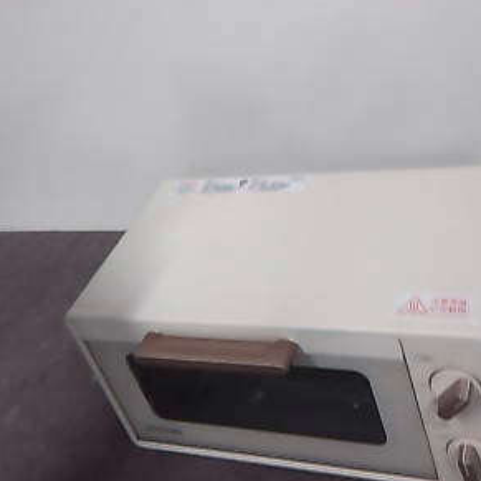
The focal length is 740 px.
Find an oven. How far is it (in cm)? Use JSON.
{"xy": [318, 316], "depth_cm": 55.3}
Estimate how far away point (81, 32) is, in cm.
94.9
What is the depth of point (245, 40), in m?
0.876
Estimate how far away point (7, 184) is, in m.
1.160
